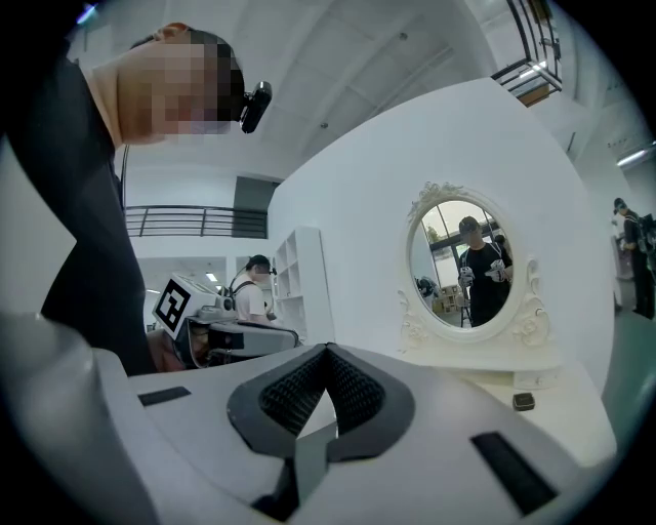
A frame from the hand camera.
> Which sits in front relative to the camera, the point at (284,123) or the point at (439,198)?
point at (439,198)
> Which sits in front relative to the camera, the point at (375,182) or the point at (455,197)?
point at (455,197)
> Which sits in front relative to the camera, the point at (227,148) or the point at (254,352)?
point at (254,352)
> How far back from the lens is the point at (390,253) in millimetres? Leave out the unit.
819
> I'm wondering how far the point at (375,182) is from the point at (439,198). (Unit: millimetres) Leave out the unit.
432
